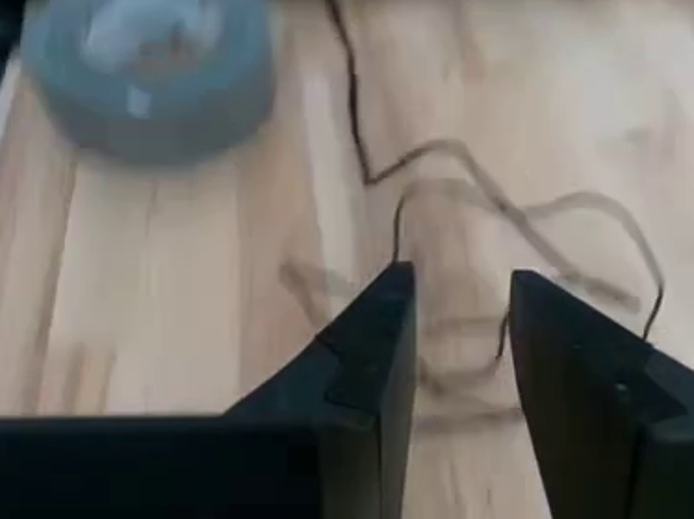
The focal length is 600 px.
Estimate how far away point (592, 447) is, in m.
0.07
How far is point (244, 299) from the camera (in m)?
0.30
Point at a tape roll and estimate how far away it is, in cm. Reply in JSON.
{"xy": [149, 54], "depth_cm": 38.7}
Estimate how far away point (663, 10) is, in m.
0.49
